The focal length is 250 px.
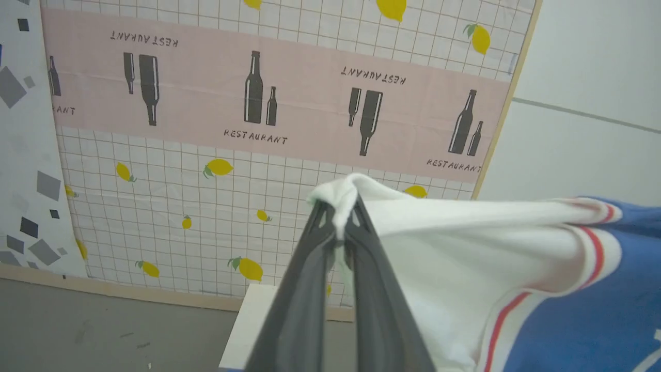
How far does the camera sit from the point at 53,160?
2.232 ft

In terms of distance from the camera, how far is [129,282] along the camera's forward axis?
32.79 inches

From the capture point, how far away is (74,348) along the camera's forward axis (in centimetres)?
68.2

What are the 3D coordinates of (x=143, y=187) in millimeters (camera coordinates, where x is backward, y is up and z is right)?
(-725, -35, -545)

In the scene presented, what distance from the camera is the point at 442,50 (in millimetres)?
657

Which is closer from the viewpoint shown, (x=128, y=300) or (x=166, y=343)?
(x=166, y=343)

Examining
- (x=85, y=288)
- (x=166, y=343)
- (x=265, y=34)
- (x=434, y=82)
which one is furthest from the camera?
(x=85, y=288)

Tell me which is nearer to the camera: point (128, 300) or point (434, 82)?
point (434, 82)

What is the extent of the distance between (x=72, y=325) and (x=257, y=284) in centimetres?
59.0

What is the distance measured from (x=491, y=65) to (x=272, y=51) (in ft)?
1.932

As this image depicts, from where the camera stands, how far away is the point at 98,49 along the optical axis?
1.978ft

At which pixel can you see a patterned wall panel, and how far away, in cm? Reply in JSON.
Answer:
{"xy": [258, 103], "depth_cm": 67.0}

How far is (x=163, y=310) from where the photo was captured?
0.848m

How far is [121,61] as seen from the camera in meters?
0.615

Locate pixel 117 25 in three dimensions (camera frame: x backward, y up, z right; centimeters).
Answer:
(-58.9, 36.8, -51.8)

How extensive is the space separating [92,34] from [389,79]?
75.7cm

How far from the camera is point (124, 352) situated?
0.703 m

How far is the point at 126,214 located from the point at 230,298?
1.422 ft
